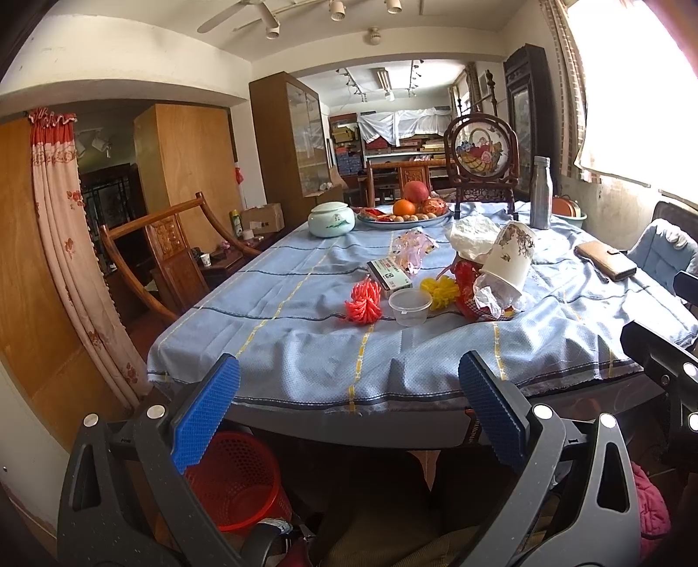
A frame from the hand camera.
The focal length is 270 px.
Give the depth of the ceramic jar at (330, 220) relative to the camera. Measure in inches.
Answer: Approx. 29.0 in.
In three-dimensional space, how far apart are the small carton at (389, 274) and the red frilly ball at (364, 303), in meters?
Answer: Approx. 0.108 m.
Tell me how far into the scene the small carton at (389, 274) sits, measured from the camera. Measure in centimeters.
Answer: Approx. 43.7 cm.
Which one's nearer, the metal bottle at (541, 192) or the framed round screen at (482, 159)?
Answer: The metal bottle.
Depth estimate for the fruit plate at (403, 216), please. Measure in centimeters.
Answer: Approx. 78.3 cm.
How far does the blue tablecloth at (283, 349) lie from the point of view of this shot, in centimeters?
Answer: Approx. 29.5 cm.
